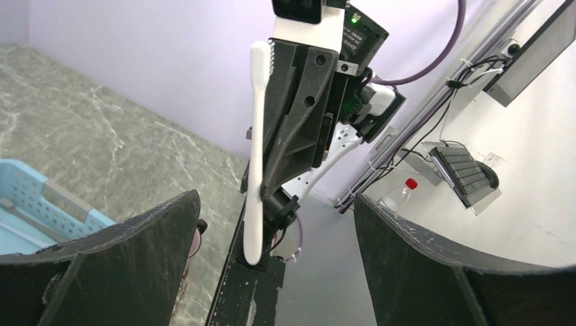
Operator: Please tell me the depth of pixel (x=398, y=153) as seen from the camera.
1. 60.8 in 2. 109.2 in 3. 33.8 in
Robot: 3.
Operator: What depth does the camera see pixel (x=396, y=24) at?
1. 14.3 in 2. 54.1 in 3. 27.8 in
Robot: 3.
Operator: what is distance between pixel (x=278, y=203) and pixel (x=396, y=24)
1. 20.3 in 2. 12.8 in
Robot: 1.
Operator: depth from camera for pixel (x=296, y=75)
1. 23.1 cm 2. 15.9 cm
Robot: 1.
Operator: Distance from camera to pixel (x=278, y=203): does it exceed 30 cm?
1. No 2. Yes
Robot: 2.
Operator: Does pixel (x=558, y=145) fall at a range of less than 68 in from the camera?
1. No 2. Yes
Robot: 2.
